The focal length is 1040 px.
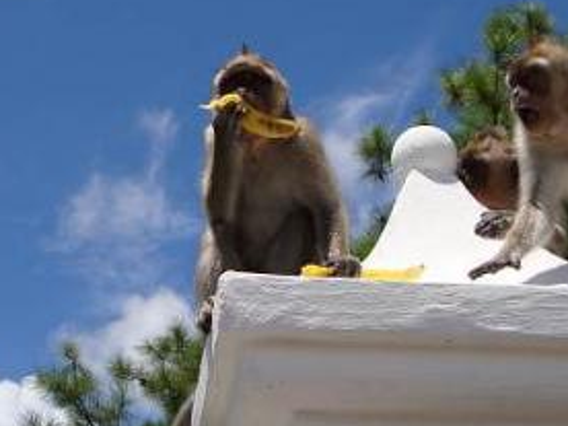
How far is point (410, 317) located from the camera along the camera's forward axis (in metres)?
2.22

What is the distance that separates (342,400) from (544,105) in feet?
8.43

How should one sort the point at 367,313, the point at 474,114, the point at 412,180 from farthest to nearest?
the point at 474,114, the point at 412,180, the point at 367,313

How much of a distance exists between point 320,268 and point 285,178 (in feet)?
5.04

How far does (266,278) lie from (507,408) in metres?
0.59

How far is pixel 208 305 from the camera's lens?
3.48 meters

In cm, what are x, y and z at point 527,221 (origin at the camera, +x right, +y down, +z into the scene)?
(91, 3, 397)

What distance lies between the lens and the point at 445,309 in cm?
223

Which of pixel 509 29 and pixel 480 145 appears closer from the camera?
pixel 480 145

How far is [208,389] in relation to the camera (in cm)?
246

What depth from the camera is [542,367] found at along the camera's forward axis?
227cm

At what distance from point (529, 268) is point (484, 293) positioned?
2.40 ft

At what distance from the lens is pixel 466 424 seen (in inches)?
91.0

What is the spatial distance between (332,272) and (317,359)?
1.10m

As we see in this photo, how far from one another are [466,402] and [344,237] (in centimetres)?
227

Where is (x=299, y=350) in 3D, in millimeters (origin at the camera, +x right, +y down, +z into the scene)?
(32, 290, 2203)

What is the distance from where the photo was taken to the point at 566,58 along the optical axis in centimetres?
457

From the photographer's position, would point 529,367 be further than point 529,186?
No

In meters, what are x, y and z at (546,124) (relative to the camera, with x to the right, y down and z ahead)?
(1.11, -0.38, 4.48)

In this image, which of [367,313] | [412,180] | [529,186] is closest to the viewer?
[367,313]

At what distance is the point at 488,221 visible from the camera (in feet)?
12.8

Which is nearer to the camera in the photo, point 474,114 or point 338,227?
point 338,227

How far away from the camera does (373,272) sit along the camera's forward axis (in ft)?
10.1
